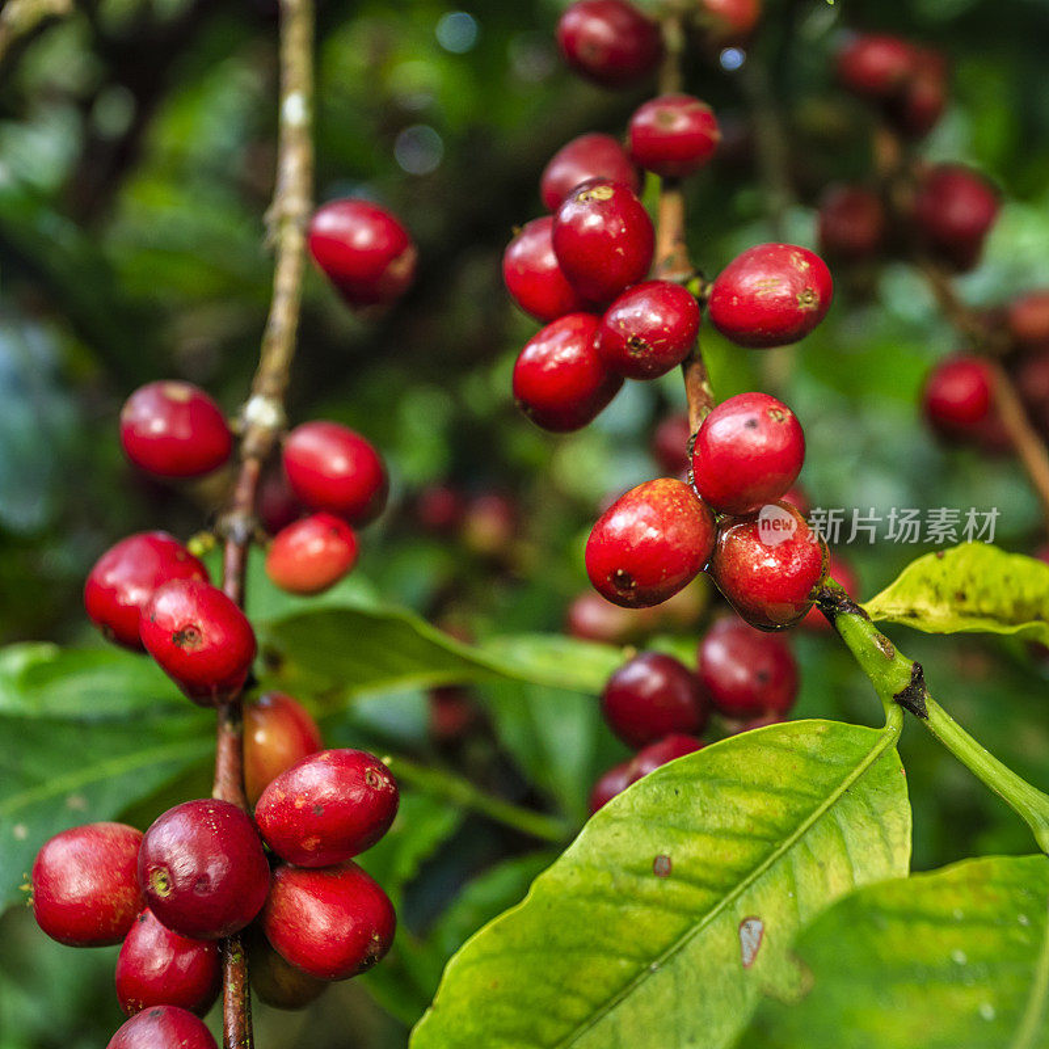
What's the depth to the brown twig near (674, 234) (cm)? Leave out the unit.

19

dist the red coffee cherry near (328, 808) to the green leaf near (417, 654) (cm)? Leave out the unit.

6

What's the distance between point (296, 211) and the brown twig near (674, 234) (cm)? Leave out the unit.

6

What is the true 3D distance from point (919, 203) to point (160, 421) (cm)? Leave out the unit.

15

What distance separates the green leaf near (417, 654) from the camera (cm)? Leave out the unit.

22

